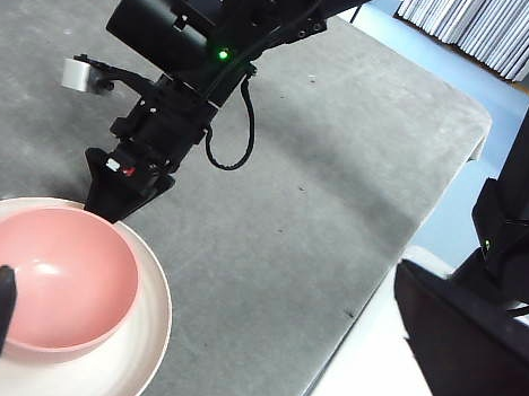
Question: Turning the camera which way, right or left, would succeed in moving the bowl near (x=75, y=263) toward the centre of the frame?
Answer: left

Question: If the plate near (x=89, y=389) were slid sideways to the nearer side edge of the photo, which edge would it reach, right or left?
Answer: left

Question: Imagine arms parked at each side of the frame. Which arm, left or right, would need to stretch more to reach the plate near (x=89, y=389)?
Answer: right

